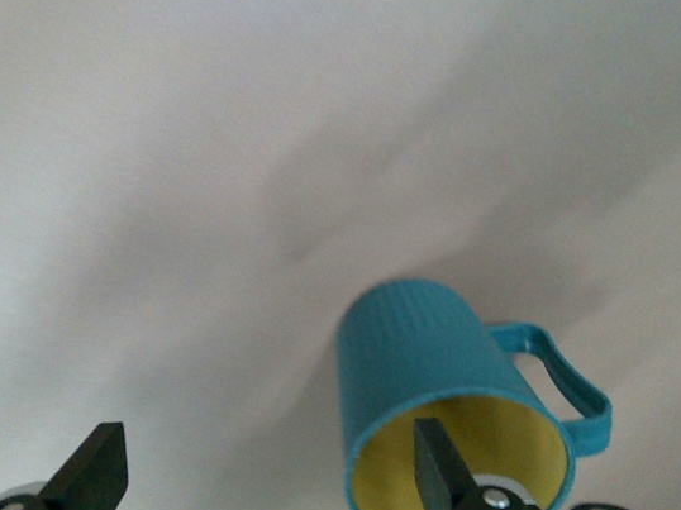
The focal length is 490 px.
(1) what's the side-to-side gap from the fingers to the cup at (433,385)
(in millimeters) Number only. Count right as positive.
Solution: 56
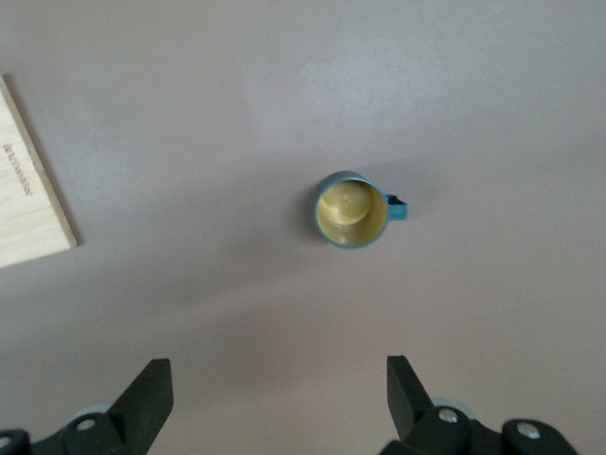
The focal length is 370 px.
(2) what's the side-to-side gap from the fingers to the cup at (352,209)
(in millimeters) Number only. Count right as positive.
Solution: 78
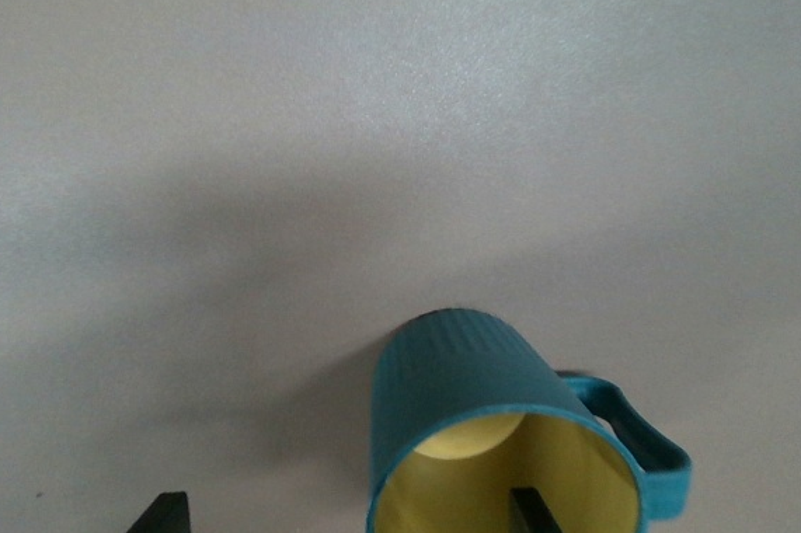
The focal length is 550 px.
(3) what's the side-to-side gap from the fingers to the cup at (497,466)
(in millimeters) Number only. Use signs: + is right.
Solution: 60
